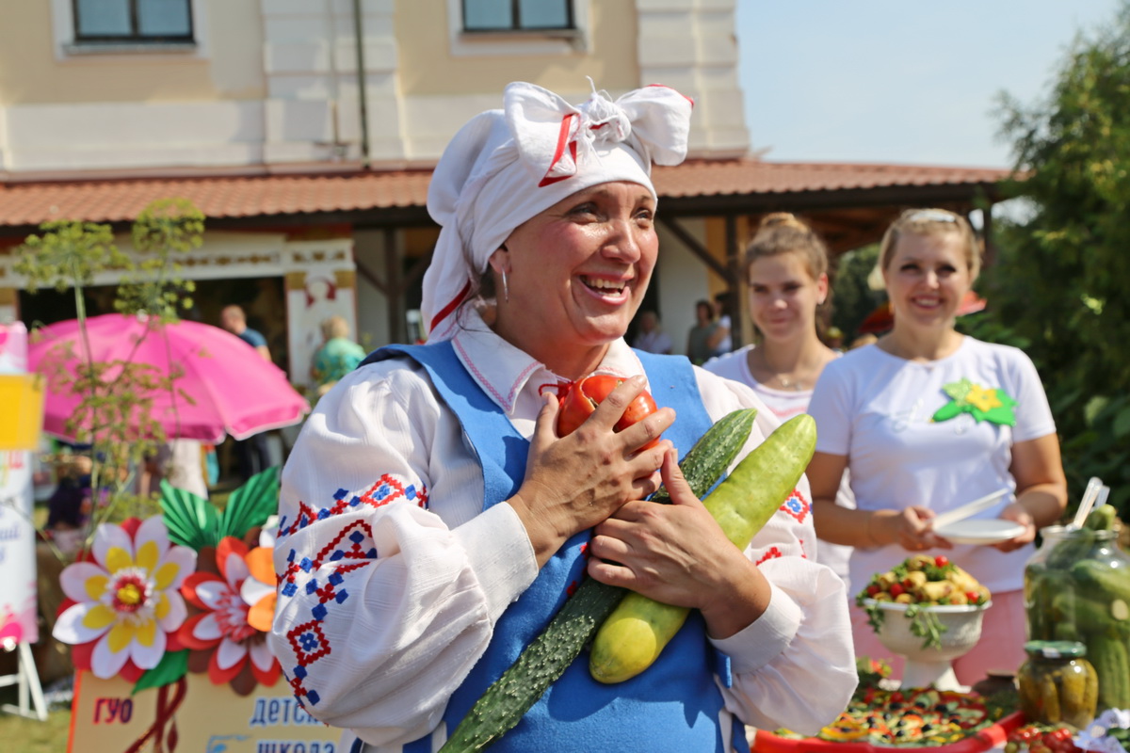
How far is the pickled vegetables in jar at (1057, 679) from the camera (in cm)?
251.0
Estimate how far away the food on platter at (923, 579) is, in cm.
278.9
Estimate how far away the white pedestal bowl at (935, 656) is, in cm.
274.8
